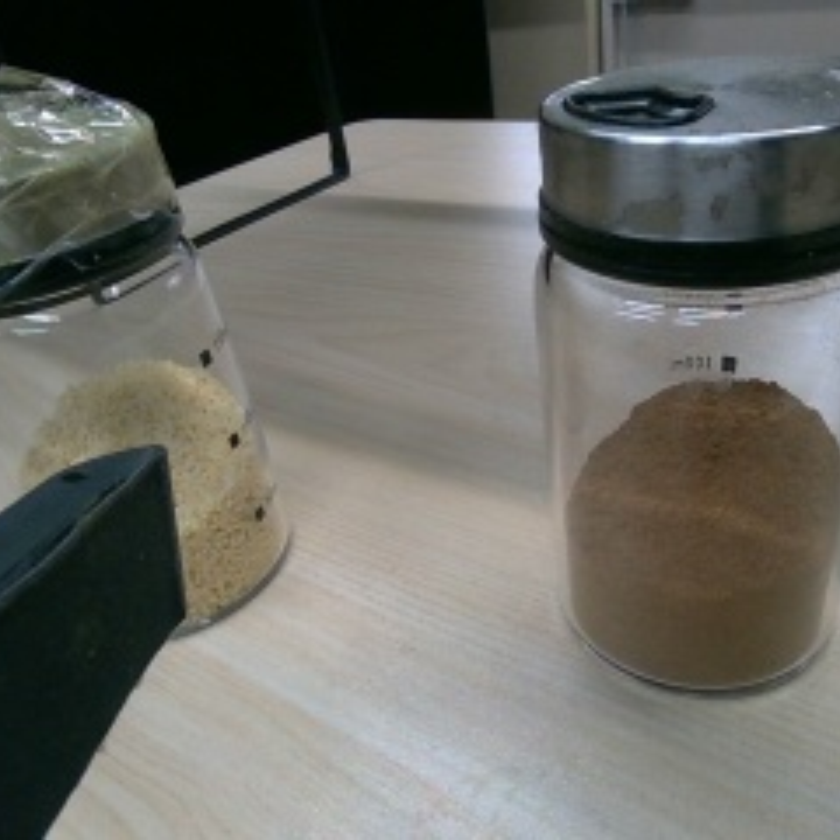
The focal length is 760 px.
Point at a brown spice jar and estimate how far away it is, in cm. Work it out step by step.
Pixel: (708, 491)
Opposite edges: (568, 533), (834, 533)
Size in pixels = 834 - 568 = 266 px
True size ~ 4.7 cm
Depth = focal length * true size / size in pixels = 760 * 4.7 / 266 = 13.4 cm
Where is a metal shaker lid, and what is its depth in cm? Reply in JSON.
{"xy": [722, 162], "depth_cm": 9.6}
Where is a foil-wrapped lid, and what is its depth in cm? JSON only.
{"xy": [40, 180], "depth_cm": 13.0}
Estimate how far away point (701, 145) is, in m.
0.096
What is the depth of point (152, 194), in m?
0.149
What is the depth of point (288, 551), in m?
0.203
